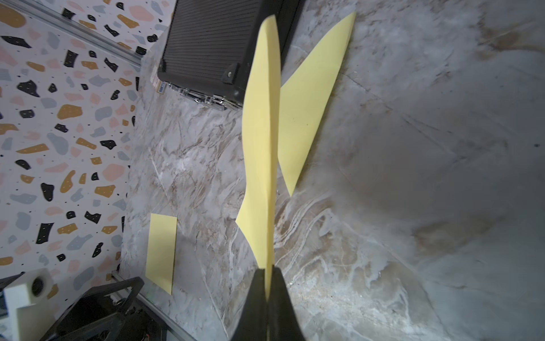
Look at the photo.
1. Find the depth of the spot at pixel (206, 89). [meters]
0.279 meters
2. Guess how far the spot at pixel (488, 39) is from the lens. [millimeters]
145 millimeters
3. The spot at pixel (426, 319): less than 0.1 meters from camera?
No
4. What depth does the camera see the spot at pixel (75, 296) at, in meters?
0.574 meters
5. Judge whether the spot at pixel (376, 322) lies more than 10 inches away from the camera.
No
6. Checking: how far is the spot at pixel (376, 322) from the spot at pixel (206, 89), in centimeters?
32.0 centimeters
